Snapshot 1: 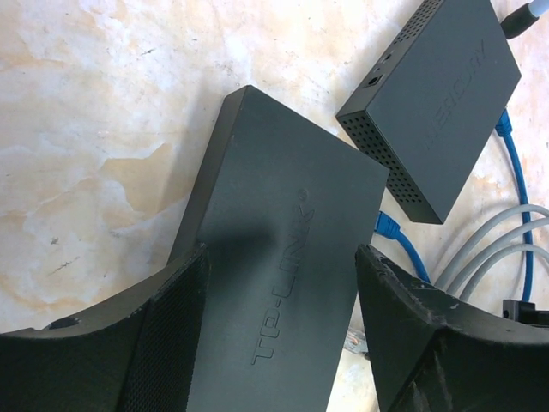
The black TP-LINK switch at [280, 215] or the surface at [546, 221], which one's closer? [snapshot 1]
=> The black TP-LINK switch at [280, 215]
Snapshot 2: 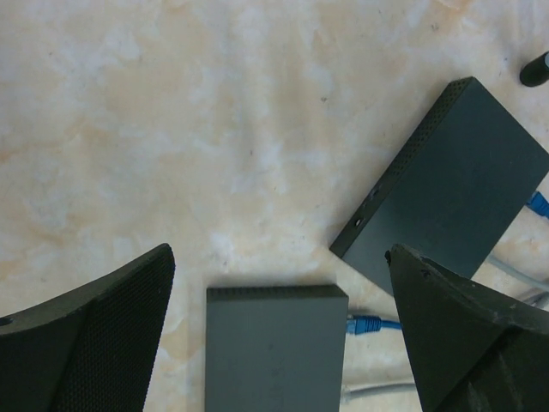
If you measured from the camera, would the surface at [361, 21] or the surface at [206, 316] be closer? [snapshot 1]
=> The surface at [206, 316]
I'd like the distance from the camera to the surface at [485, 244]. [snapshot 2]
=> 276 mm
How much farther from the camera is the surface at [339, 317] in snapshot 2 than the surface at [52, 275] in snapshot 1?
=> 115 mm
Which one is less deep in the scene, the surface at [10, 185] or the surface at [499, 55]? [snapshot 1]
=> The surface at [10, 185]
